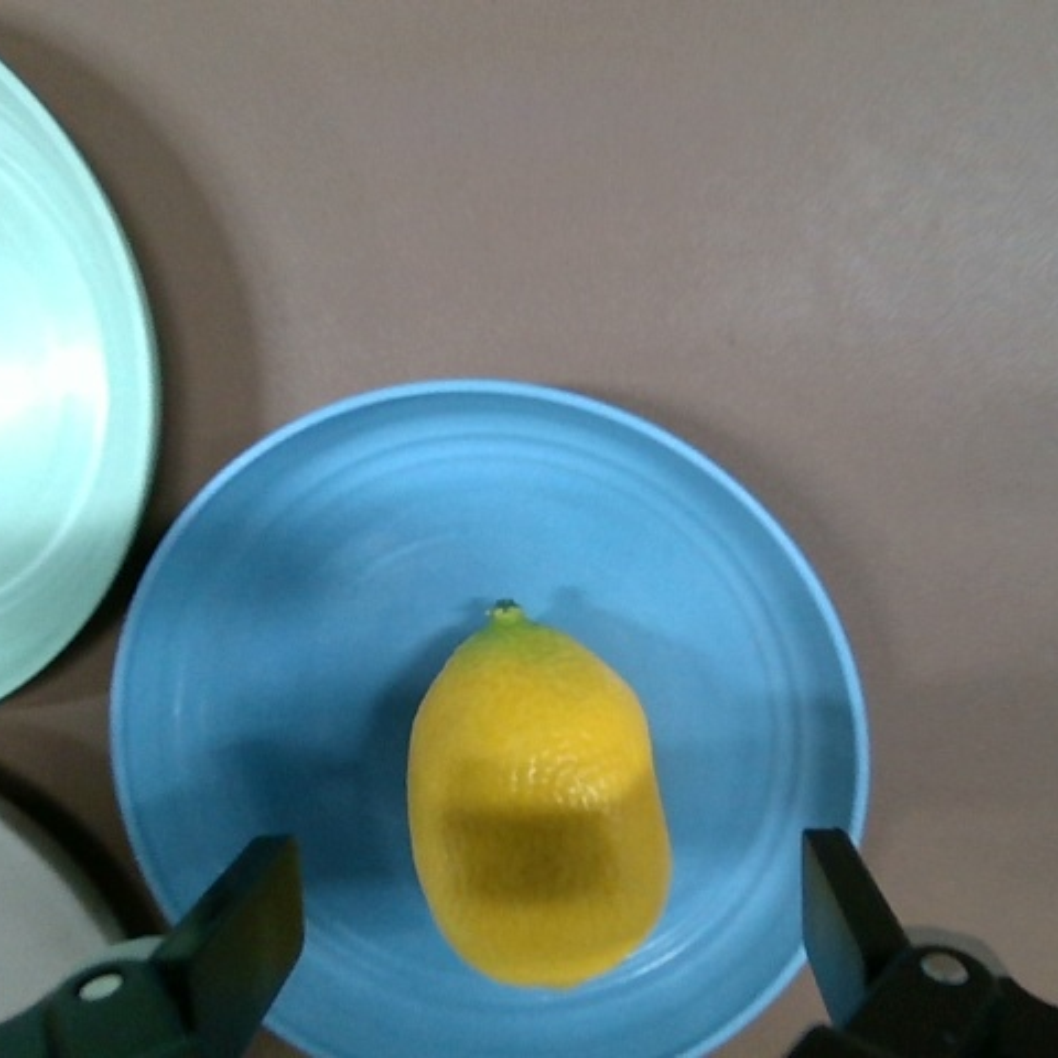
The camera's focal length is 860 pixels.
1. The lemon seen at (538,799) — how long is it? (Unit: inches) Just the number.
3.4
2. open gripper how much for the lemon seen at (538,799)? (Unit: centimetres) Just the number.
5.5
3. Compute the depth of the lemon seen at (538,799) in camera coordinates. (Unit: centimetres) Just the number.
17.6
